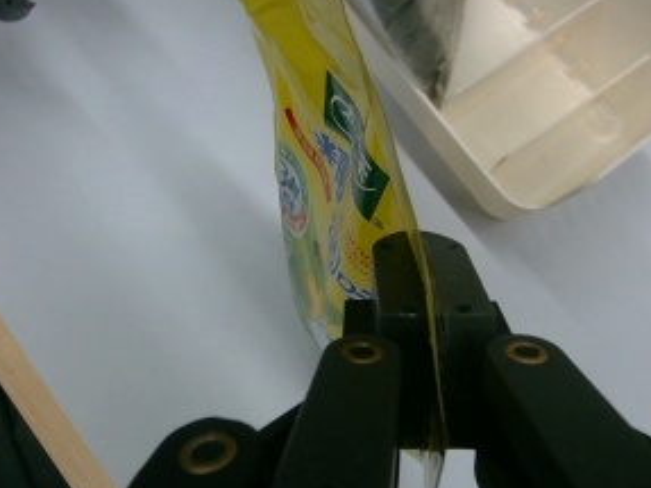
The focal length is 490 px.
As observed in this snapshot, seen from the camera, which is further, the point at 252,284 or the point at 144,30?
the point at 144,30

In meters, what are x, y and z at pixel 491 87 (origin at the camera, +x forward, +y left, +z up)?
(0.341, -0.119, 0.112)

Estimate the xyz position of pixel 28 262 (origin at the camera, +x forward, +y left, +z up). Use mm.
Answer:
(314, 178, -11)

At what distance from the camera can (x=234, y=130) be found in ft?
1.098

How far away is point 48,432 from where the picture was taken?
292mm

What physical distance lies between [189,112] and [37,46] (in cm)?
11.2

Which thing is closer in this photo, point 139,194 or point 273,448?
point 273,448

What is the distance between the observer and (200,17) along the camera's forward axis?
1.159ft

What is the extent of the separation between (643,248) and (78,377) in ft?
1.208

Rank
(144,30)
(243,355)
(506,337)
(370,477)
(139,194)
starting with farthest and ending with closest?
(144,30) > (139,194) > (243,355) > (506,337) > (370,477)

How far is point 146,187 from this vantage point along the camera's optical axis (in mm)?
325

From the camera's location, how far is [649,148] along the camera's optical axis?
335 mm

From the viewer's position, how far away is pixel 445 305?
0.261 ft

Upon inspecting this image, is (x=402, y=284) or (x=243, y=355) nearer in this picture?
(x=402, y=284)

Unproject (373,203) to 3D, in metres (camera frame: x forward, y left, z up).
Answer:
(0.116, -0.012, 0.010)

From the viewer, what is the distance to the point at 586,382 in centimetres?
6.2

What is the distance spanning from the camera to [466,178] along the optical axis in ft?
1.012

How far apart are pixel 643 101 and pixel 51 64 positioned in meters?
0.393

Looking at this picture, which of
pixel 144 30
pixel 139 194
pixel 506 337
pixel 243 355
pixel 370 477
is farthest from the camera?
pixel 144 30

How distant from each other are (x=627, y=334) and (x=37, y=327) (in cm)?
36.6

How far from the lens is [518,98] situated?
0.339 meters

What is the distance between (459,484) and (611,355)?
5.05 inches

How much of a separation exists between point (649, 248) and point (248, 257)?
271mm
